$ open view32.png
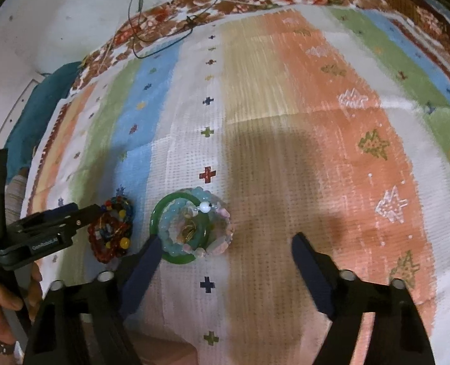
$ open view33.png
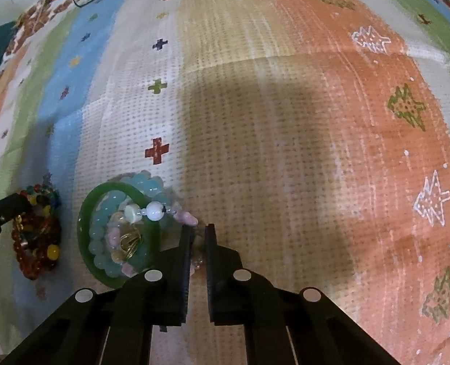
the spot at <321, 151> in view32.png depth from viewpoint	18 centimetres
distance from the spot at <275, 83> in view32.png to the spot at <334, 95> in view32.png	8 centimetres
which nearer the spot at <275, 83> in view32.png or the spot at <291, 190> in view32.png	the spot at <291, 190> in view32.png
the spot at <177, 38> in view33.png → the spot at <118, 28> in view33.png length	12 centimetres
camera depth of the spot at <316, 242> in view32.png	15 centimetres
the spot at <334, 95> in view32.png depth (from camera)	20 centimetres
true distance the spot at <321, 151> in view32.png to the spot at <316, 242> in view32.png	9 centimetres
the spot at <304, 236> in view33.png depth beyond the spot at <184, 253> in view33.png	2 centimetres
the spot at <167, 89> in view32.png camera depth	31 centimetres
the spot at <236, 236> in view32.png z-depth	17 centimetres
